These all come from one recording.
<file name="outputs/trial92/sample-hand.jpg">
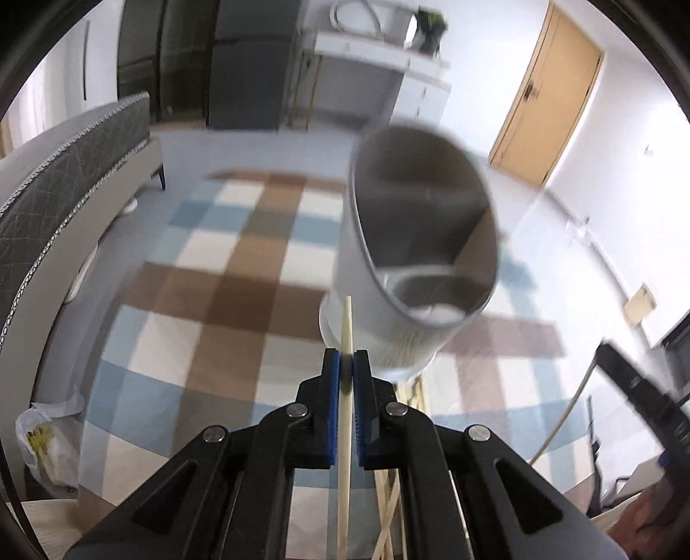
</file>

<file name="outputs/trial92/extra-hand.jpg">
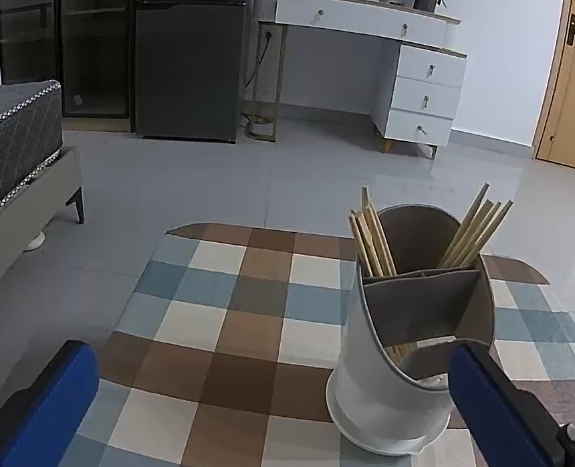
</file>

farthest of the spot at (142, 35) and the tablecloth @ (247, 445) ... spot at (142, 35)
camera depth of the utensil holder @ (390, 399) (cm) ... 26
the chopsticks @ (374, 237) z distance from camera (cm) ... 27
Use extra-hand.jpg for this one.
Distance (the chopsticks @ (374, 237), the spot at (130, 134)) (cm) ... 185
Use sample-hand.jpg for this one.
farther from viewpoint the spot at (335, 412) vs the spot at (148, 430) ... spot at (148, 430)
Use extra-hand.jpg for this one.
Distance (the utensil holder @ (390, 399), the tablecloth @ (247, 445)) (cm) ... 13
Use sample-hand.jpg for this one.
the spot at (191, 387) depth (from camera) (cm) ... 20
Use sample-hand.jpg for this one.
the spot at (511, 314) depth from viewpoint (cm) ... 35
